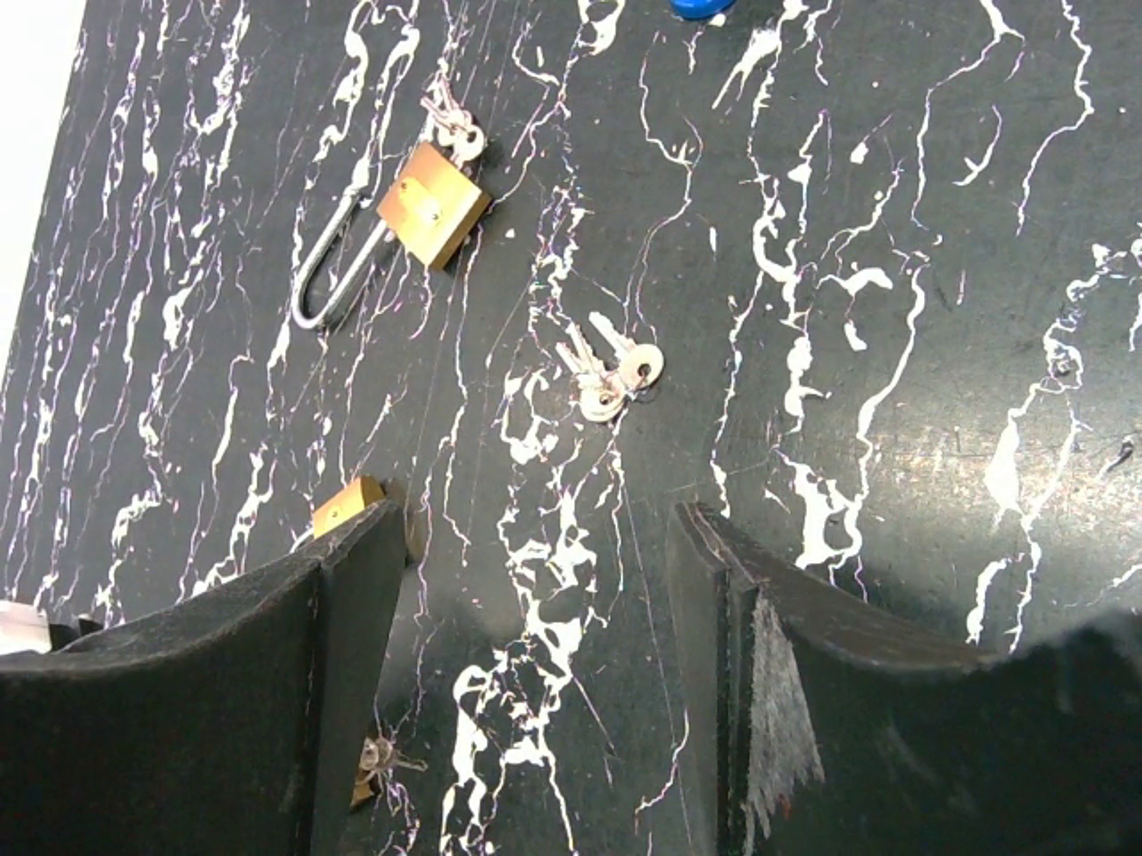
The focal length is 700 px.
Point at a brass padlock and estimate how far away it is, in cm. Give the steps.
Pixel: (434, 204)
Edge pixels: (400, 240), (461, 173)
Apparent size = √((461 − 400)² + (240 − 173)²) = 91 px
True size ≈ 4.5 cm
Distance = focal length × true size ÷ apparent size = 700 × 4.5 ÷ 91 = 34.6 cm
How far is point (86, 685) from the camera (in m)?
0.051
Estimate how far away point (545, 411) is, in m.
0.309
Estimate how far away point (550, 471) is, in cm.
30.3
